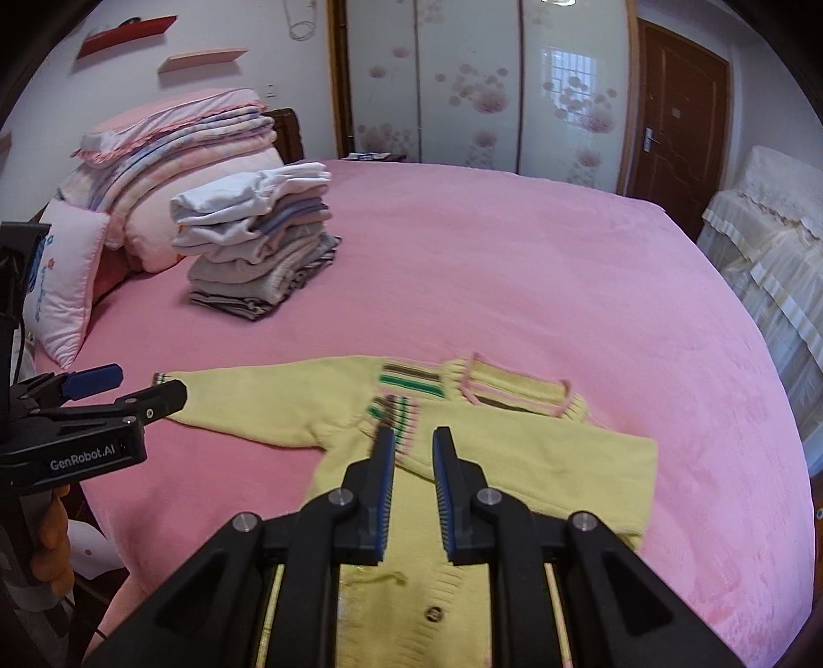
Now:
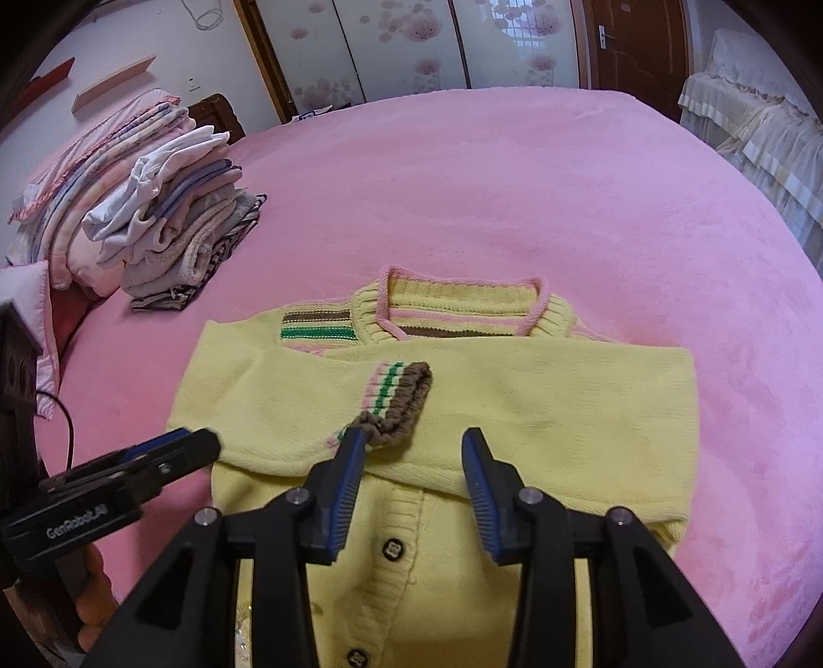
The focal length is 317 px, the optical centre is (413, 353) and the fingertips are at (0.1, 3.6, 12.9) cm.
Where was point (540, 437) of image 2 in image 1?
[561, 479]
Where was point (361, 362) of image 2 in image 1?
[448, 413]
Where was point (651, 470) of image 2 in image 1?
[622, 506]
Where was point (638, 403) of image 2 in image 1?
[619, 468]
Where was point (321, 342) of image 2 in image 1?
[414, 392]
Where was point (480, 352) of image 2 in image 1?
[529, 423]
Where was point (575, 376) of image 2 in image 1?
[583, 447]
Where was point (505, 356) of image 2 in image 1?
[544, 428]
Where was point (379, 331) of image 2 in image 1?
[460, 395]
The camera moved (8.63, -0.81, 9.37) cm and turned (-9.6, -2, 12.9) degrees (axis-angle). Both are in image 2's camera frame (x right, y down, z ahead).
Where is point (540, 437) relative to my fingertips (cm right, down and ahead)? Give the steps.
Same point in image 1: (561, 479)
Lens distortion: too large to triangulate
Depth by eye ≈ 15.4 cm
Right of the camera ≈ 6.8 cm
Down from the camera ≈ 4.4 cm
Offset = (right, down, depth) − fingertips = (6.8, 4.4, 15.4) − (0.1, 3.6, 12.9) = (6.7, 0.8, 2.5) cm
Between the fingers? no
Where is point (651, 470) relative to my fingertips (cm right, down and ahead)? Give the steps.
Same point in image 1: (622, 506)
Lens distortion: too large to triangulate
Depth by eye ≈ 12.4 cm
Right of the camera ≈ 12.7 cm
Down from the camera ≈ 6.2 cm
Offset = (right, down, depth) − fingertips = (12.7, 6.2, 12.4) − (0.1, 3.6, 12.9) = (12.6, 2.6, -0.5) cm
Between the fingers? no
